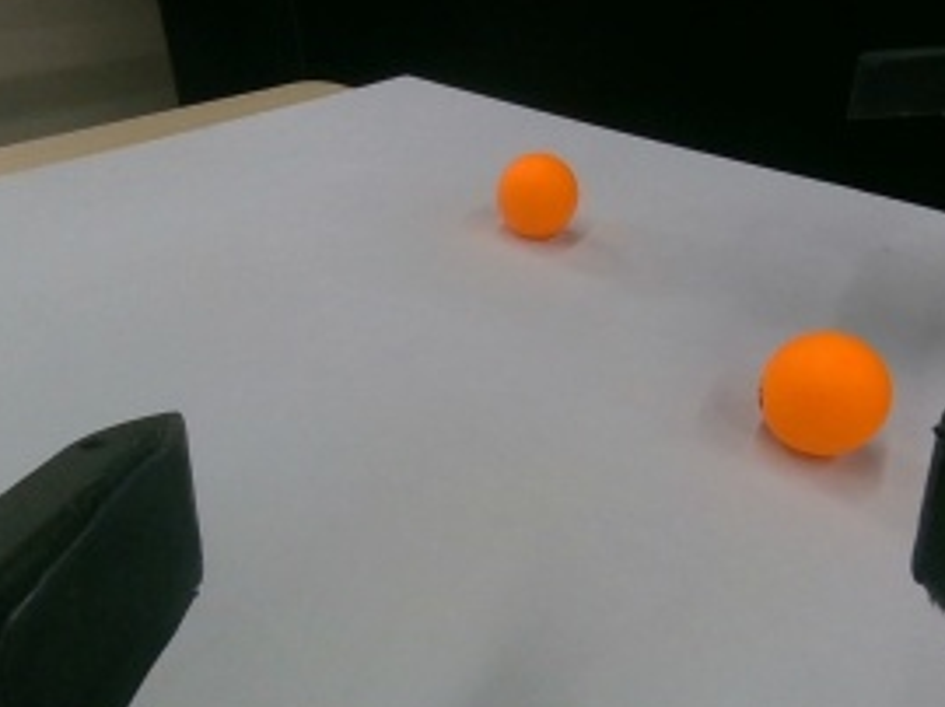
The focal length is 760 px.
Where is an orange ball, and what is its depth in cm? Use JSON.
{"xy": [827, 376], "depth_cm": 23.2}
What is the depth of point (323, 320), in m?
0.299
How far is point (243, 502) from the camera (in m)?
0.216
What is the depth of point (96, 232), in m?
0.343
